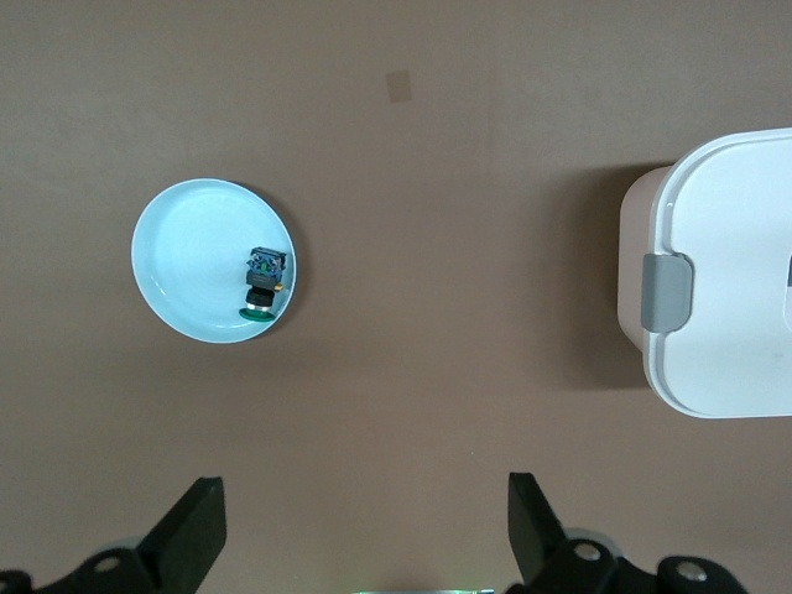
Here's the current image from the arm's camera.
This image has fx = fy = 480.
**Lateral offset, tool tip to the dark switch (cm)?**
left: 14

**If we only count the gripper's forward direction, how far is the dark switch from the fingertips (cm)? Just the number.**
36

